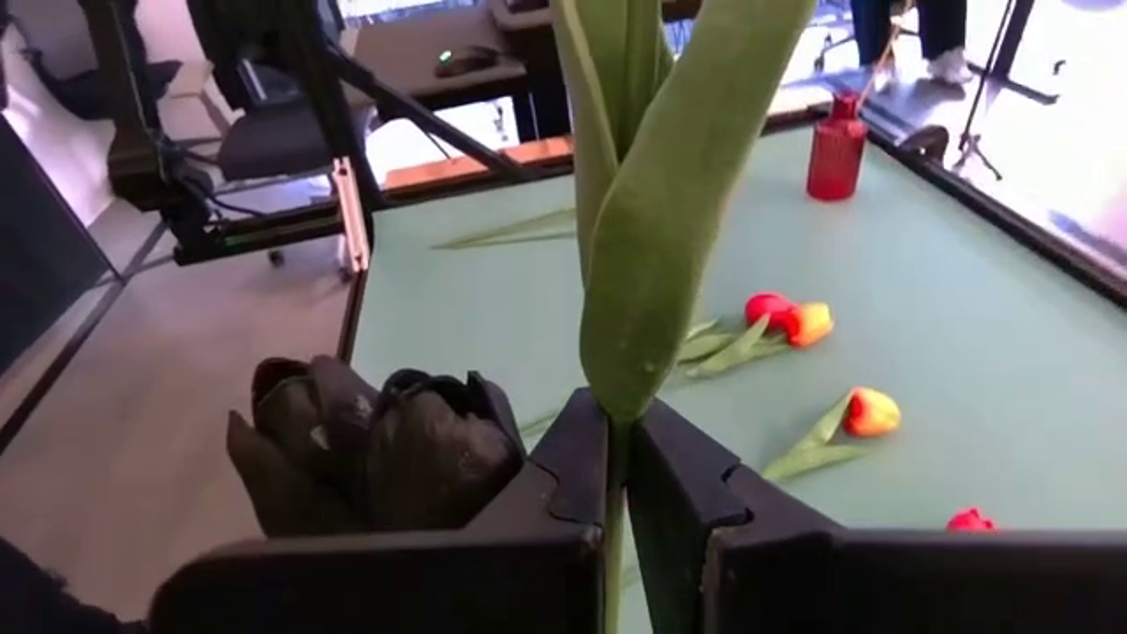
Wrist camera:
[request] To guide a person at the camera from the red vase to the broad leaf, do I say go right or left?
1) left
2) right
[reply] 1
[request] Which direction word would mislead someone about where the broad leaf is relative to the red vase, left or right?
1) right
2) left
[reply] 1
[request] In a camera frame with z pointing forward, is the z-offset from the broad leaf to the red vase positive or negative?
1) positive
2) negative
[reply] 1
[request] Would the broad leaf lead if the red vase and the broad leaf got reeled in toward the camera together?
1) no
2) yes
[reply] 2
